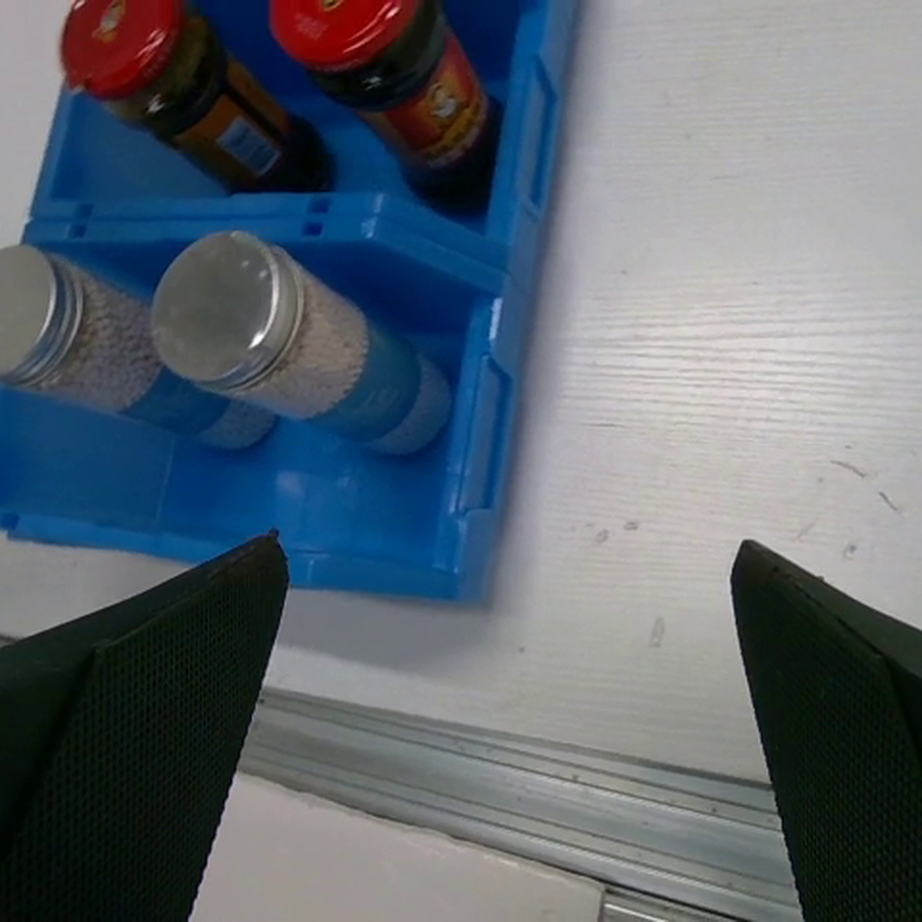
<question>Estimate the left/right move needed to align the gripper with the blue bin near <58, 475>. (in mm)</question>
<answer>245 left</answer>
<question>If the end effector travels 100 millimetres straight along where it's pointed, does it stop short of the blue bin near <58, 475>? Answer yes or no.</question>
<answer>yes</answer>
<question>Test item: indicate whether the red-lidded jar near <150, 58> is located left or right of the gripper.</question>
<answer>left</answer>
<question>Tell me the along-axis distance from the gripper's tips to the red-lidded jar near <150, 58>. (in mm) Number only.</question>
<answer>267</answer>
